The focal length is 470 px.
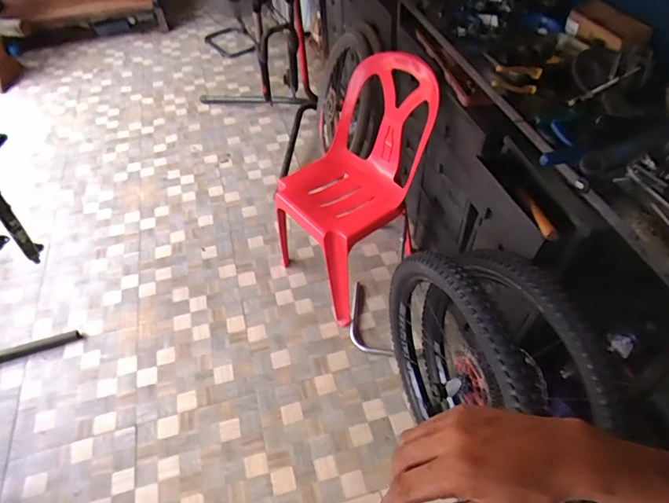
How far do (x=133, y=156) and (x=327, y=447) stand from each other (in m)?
1.876

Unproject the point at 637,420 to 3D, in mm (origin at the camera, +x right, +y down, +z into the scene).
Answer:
(593, 331, 911)

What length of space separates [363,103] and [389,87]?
459 millimetres

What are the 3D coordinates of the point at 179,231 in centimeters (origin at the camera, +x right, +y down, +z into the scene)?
(-71.3, -9.2, 213.8)

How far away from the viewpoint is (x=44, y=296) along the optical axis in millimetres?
1883

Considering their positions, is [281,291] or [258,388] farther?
[281,291]

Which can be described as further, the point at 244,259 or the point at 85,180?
the point at 85,180

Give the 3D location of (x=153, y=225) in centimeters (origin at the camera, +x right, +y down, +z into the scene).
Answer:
(-84.5, -11.9, 217.2)

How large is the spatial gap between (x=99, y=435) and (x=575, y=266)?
149.8 centimetres

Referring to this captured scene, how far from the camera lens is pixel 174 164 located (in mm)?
2449

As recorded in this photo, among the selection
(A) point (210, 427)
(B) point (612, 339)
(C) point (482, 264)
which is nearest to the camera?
(C) point (482, 264)

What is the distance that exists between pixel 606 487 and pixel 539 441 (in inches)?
2.12

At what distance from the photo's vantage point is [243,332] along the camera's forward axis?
1.752 metres

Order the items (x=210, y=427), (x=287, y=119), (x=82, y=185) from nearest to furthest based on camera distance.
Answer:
(x=210, y=427) < (x=82, y=185) < (x=287, y=119)

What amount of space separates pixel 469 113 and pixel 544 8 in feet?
1.275

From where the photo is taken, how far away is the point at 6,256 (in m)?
2.106

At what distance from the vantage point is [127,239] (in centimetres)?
212.2

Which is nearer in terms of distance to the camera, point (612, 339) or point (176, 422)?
point (612, 339)

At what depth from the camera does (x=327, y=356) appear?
1.654m

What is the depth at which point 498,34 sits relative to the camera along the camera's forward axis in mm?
1332

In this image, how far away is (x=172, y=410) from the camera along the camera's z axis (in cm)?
156.4

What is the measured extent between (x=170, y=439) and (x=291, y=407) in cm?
40.0

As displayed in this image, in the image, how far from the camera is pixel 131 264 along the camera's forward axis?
2012 millimetres
